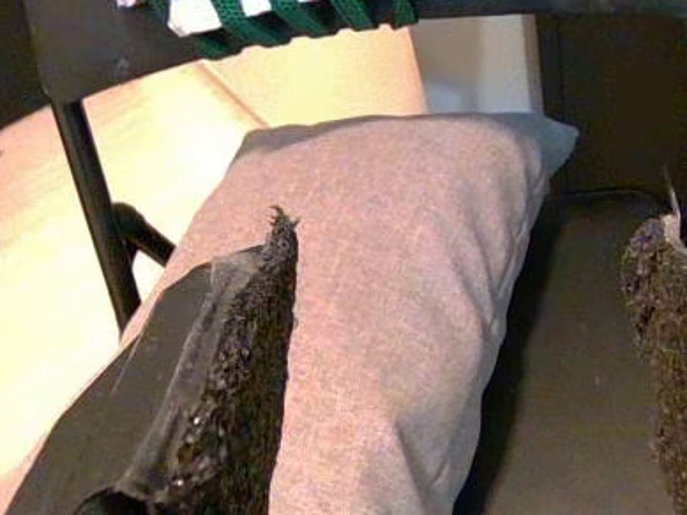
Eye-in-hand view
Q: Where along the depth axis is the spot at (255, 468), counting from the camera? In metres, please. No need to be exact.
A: roughly 0.08 metres
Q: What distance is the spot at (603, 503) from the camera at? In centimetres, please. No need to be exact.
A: roughly 40 centimetres
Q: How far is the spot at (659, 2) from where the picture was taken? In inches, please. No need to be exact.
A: roughly 14 inches
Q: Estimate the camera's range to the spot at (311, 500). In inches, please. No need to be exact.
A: roughly 13 inches
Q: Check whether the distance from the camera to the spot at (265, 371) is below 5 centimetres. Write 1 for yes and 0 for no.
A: 0
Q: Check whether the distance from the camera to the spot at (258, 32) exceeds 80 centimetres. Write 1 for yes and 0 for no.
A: 0
